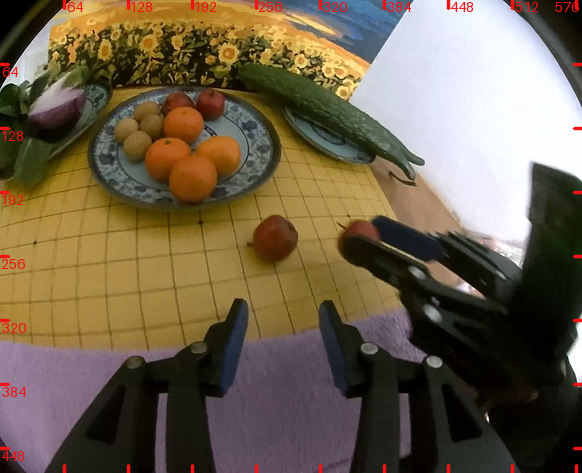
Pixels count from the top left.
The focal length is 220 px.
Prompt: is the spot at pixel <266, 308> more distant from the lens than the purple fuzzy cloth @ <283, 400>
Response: Yes.

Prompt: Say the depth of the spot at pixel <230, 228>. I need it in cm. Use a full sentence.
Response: The spot at pixel <230, 228> appears at a camera distance of 16.0 cm.

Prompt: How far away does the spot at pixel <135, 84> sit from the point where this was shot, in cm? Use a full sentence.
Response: The spot at pixel <135, 84> has a depth from the camera of 19.0 cm.

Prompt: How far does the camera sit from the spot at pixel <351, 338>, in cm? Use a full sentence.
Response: The distance from the camera to the spot at pixel <351, 338> is 8.5 cm.

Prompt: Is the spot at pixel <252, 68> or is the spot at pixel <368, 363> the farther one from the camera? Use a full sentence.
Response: Of the two, the spot at pixel <252, 68> and the spot at pixel <368, 363>, the farther is the spot at pixel <252, 68>.

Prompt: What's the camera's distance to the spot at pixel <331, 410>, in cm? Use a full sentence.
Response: The spot at pixel <331, 410> is at a depth of 12.1 cm.

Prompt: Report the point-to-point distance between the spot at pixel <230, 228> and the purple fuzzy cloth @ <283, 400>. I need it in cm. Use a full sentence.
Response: The spot at pixel <230, 228> and the purple fuzzy cloth @ <283, 400> sit about 12.3 cm from each other.

